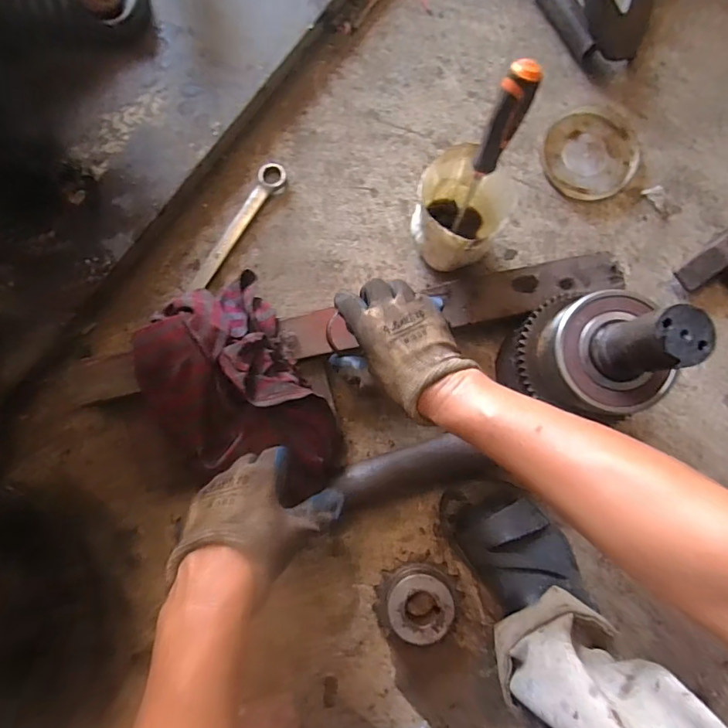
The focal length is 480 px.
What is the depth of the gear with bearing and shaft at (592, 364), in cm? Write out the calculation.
Opposite edges: (522, 323), (704, 362)
Real size across the line of sight ≈ 15.6 cm
Size in the image = √((704 - 522)² + (362 - 323)²) = 186 px
Distance from the camera = focal length · real size / size in the image = 480 · 15.6 / 186 = 40.3 cm
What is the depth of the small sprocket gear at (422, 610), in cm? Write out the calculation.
Opposite edges: (419, 563), (419, 647)
Real size across the line of sight ≈ 9.2 cm
Size in the image = 647 - 563 = 84 px
Distance from the camera = focal length · real size / size in the image = 480 · 9.2 / 84 = 52.6 cm
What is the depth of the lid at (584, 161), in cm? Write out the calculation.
Opposite edges: (540, 155), (640, 155)
Real size across the line of sight ≈ 12.3 cm
Size in the image = 640 - 540 = 100 px
Distance from the camera = focal length · real size / size in the image = 480 · 12.3 / 100 = 59.0 cm
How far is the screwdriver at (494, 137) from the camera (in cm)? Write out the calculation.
Opposite edges: (531, 59), (452, 232)
Real size across the line of sight ≈ 18.0 cm
Size in the image = √((531 - 452)² + (232 - 59)²) = 190 px
Distance from the camera = focal length · real size / size in the image = 480 · 18.0 / 190 = 45.5 cm
